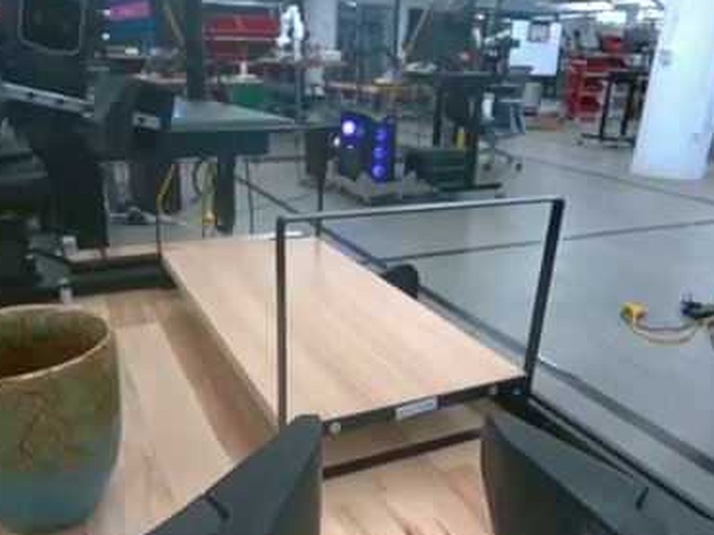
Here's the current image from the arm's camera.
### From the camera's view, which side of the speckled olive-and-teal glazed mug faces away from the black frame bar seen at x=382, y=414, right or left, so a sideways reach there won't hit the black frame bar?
left

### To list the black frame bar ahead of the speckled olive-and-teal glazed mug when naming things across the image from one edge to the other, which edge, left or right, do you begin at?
right

